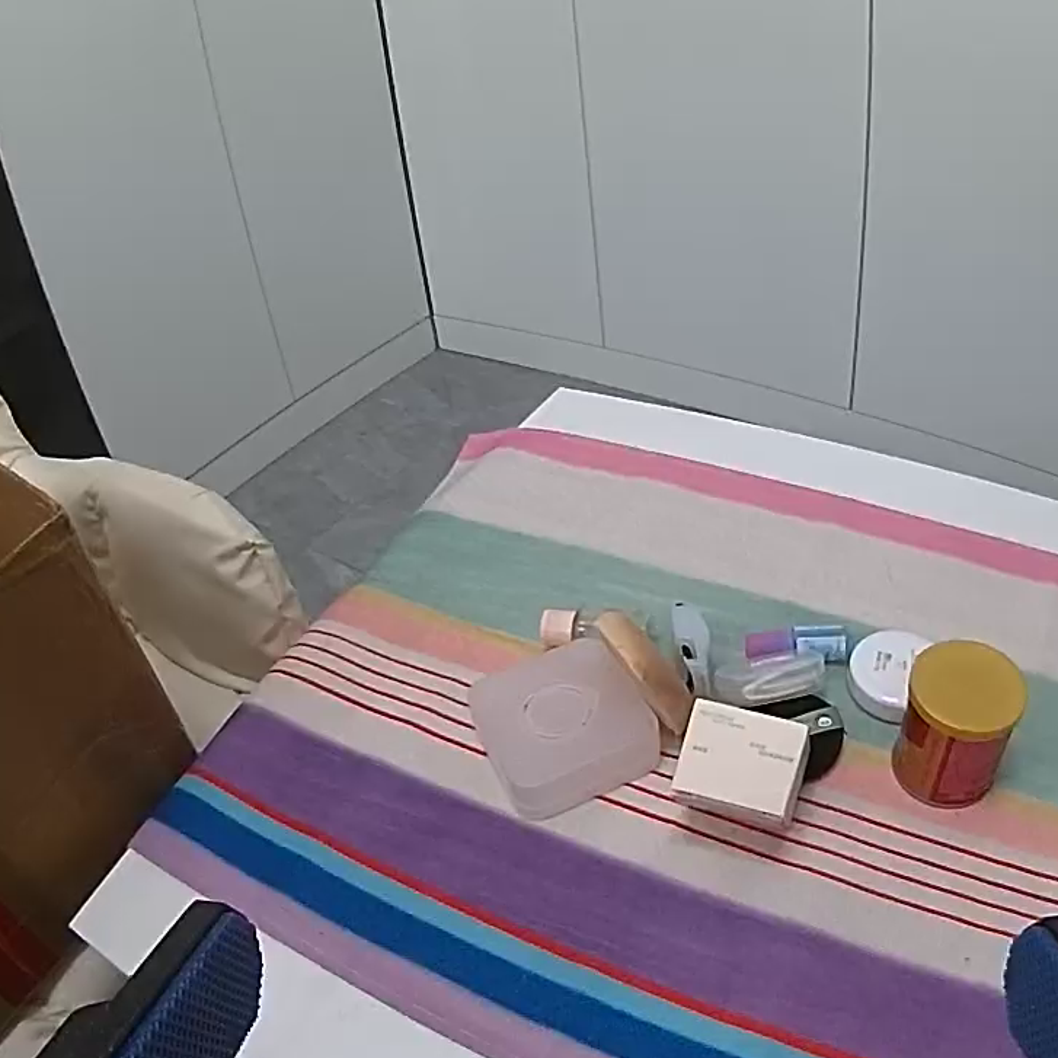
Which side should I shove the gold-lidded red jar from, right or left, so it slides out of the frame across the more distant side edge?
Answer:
right
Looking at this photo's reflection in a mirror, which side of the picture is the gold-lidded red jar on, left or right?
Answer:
left
